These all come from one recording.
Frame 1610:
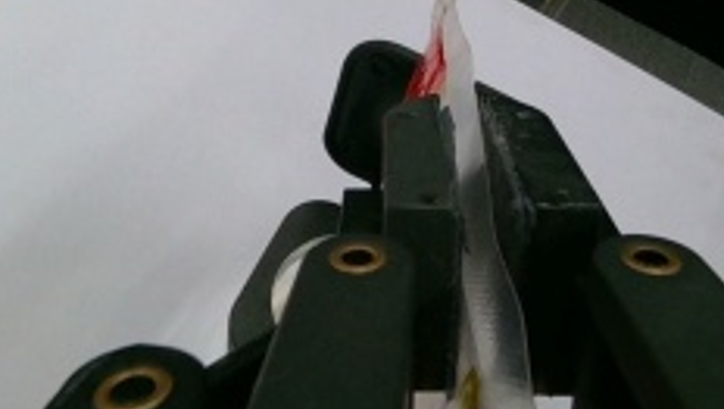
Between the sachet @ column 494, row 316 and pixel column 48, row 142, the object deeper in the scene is pixel column 48, row 142.
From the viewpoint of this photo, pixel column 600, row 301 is 0.073 m away.
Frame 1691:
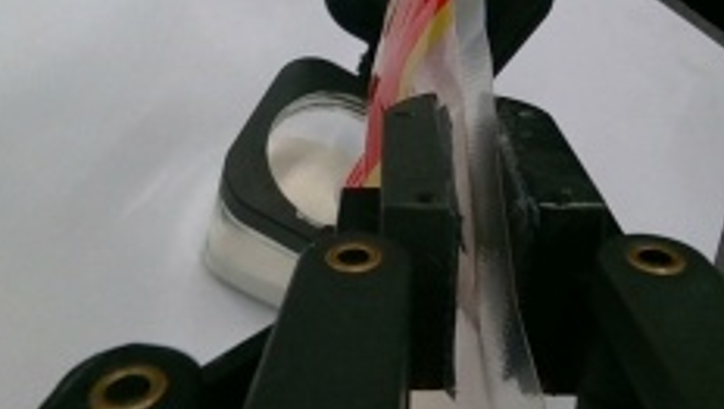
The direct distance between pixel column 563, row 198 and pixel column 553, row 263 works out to 0.008 m.
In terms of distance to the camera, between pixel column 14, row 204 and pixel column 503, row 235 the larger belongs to pixel column 14, row 204.
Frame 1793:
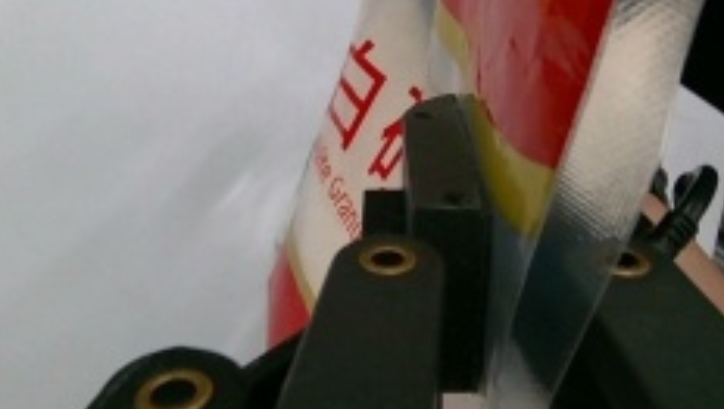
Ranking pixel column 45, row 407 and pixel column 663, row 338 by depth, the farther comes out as pixel column 45, row 407.
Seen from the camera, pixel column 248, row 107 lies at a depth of 0.406 m.
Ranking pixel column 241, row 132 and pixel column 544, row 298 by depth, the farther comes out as pixel column 241, row 132.
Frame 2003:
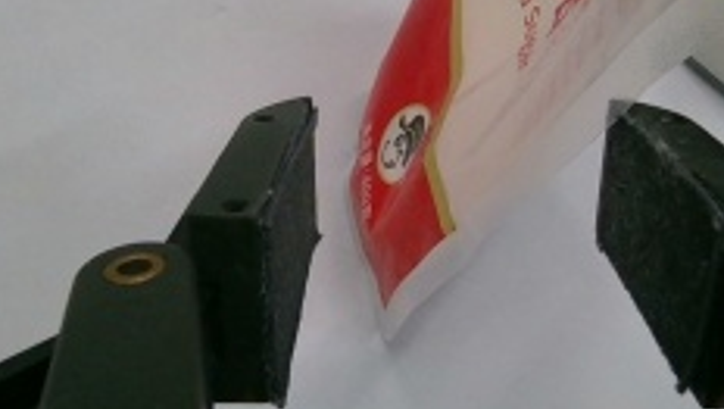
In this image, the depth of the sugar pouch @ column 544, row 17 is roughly 0.134 m.
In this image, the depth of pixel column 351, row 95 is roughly 0.230 m.
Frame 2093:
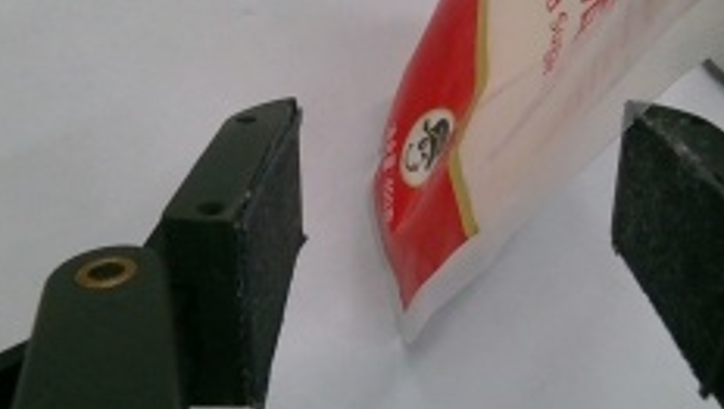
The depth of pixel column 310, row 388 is 0.183 m.
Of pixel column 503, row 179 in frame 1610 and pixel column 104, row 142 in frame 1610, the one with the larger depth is pixel column 104, row 142 in frame 1610.
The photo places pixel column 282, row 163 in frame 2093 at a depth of 0.096 m.
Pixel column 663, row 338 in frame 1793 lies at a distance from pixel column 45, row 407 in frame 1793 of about 0.285 m.
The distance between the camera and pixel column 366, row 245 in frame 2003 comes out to 0.183 m.
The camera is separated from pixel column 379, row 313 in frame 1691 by 0.067 m.
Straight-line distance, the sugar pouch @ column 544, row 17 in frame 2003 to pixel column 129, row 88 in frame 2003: 0.130 m.
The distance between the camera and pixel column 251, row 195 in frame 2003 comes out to 0.082 m.
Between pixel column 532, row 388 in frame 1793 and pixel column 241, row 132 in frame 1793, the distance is 0.338 m.
